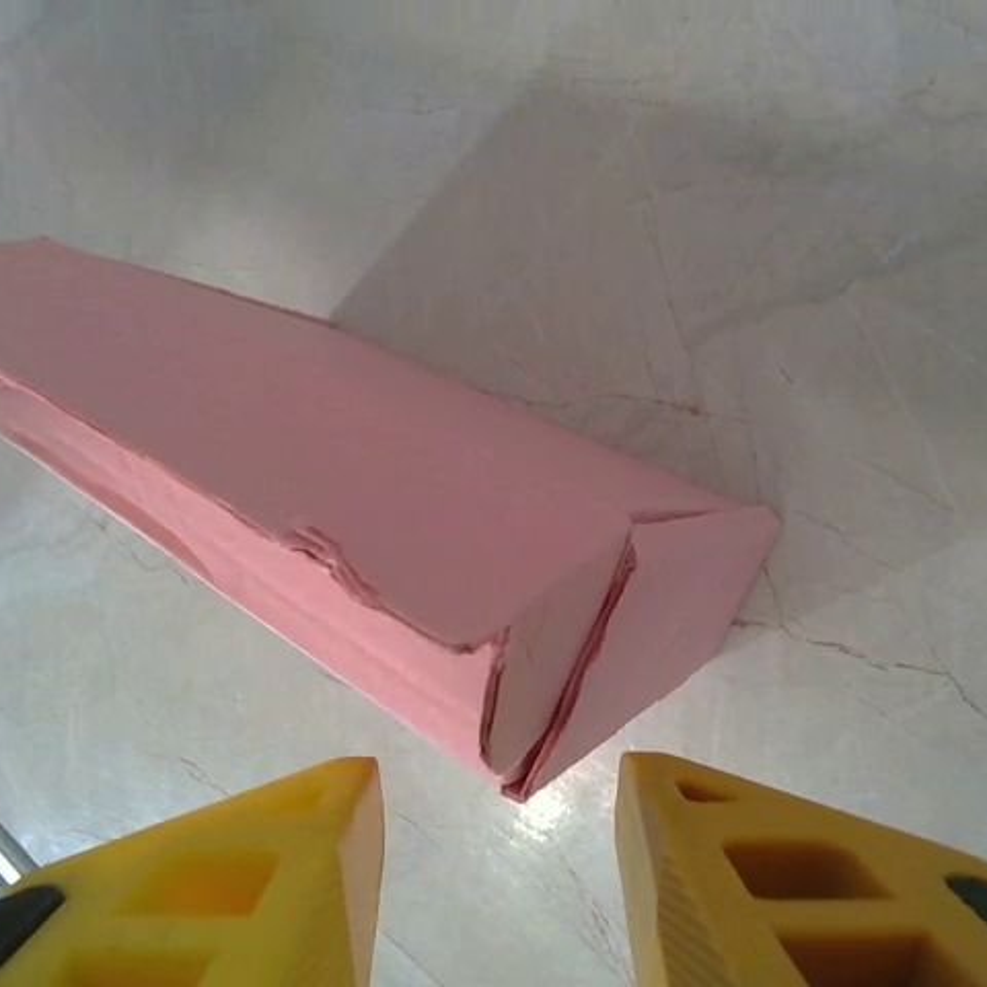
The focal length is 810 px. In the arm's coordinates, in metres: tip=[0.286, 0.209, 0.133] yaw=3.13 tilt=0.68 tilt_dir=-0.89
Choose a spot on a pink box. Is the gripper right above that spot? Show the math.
Pink box: pixel (515, 585)
Going straight down, the gripper lands at: (586, 742)
Gap right in the image ≈ 0.003 m
Gap up in the image ≈ 0.025 m
Image right, in the arm's axes = (cos(yaw), sin(yaw)) = (cos(3.13), sin(3.13)) = (-1.000, 0.012)
Image up, in the arm's axes = (-sin(yaw), cos(yaw)) = (-0.012, -1.000)
Move = gap right × image right + gap up × image up = 0.003 × (-1.000, 0.012) + 0.025 × (-0.012, -1.000) = (-0.003, -0.025) m
Goal = tip + move = (0.286, 0.209) + (-0.003, -0.025) = (0.283, 0.184) m
Distance to move = √((-0.003)² + (-0.025)²) = 0.025 m
Lined up (within 0.02 m)? 0.025 ≥ 0.02, so no
